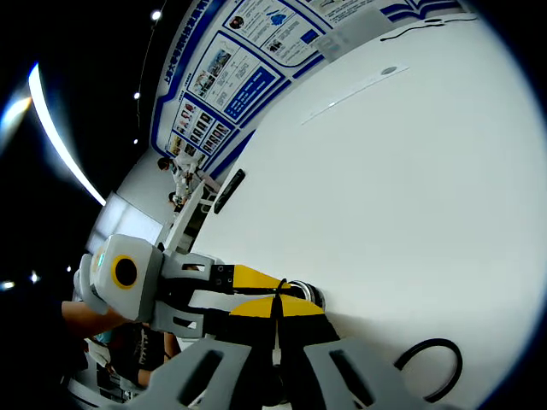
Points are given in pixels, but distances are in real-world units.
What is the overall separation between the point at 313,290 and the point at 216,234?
1.197ft

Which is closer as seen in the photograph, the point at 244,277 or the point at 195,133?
the point at 244,277

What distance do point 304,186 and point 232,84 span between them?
2388 millimetres

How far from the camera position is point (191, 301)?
1.153 ft

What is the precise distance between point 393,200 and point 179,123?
3.520 metres

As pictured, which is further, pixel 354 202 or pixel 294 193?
pixel 294 193

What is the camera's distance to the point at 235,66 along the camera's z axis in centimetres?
164.5

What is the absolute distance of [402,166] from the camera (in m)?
0.135

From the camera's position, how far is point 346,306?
0.114 m

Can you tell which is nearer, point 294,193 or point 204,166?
point 294,193

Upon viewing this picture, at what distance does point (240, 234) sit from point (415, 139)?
0.304m

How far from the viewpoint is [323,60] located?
4.569 ft

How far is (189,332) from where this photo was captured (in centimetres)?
11.4

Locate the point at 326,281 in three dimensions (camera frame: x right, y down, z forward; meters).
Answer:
(0.042, 0.059, 0.142)

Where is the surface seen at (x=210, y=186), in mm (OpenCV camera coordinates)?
(-836, -317, 2169)

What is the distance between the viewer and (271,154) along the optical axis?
1.476ft

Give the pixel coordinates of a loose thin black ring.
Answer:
[432,368]

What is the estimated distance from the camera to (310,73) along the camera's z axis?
5.183ft
